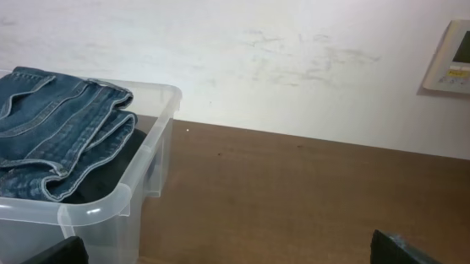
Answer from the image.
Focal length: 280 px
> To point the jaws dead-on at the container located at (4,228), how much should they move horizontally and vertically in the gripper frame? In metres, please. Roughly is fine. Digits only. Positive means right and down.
-0.14, 0.05
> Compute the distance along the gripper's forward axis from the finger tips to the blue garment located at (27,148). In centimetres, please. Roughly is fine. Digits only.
15
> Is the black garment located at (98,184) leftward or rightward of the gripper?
left
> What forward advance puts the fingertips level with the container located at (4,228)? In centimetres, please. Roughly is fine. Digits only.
7
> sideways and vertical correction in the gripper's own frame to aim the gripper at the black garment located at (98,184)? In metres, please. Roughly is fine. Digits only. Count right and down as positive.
-0.11, 0.06
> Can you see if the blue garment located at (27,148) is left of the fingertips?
Yes
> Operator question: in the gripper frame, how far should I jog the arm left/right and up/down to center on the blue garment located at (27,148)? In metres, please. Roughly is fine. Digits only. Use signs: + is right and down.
-0.17, 0.03
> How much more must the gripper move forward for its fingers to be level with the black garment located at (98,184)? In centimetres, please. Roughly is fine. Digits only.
15
